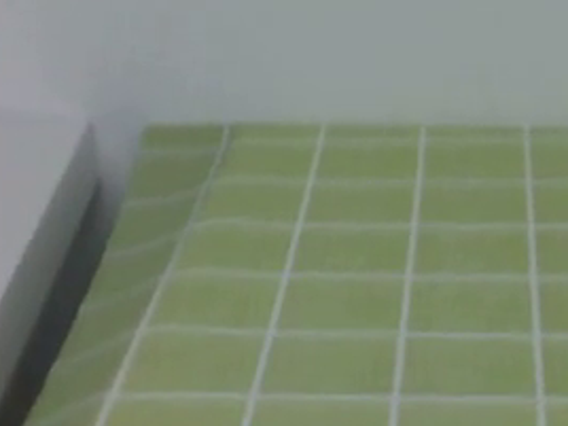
Of the spot at 310,280 and the spot at 213,68, the more remote from the camera is the spot at 213,68.
In this photo, of the spot at 162,272 and the spot at 176,401, the more distant one is the spot at 162,272.
Taking depth into account, the spot at 310,280 and the spot at 77,295 are 14.2 centimetres apart.
In camera coordinates, the spot at 77,295 has a depth of 60.1 centimetres.
In camera coordinates, the spot at 73,306 has a depth of 59.2 centimetres.
Measured from the camera, the spot at 456,416 is 42.5 centimetres away.
Measured in 3D, the distance from the spot at 162,272 to the spot at 176,401 is 9.0 centimetres.
